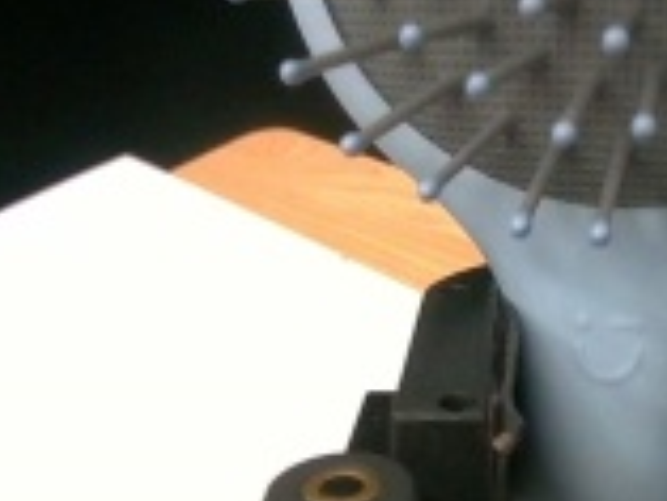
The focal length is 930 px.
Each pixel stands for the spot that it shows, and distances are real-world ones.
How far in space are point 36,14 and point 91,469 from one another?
796 millimetres

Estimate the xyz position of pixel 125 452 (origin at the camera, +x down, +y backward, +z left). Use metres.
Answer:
(0.072, -0.343, 0.071)

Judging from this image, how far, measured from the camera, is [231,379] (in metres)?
0.364

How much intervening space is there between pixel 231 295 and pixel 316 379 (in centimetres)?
8.0

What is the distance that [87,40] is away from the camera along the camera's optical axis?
1.083 m

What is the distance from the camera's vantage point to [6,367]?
1.329ft

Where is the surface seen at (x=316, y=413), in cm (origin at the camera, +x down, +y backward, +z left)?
(5.9, -33.7, 0.5)

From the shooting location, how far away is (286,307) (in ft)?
1.309

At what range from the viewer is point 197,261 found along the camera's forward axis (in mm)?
447

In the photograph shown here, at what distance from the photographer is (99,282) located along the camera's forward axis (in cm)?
45.0

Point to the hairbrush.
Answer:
(656,23)

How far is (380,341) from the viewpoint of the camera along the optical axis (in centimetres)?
36.4

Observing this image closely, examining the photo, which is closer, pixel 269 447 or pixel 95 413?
pixel 269 447

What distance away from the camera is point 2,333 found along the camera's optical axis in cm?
42.9

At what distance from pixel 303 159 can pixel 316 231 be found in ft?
0.300

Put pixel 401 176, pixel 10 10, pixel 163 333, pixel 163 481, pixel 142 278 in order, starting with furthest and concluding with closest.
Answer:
pixel 10 10
pixel 401 176
pixel 142 278
pixel 163 333
pixel 163 481

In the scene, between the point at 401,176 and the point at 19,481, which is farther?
the point at 401,176

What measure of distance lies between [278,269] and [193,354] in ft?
0.205
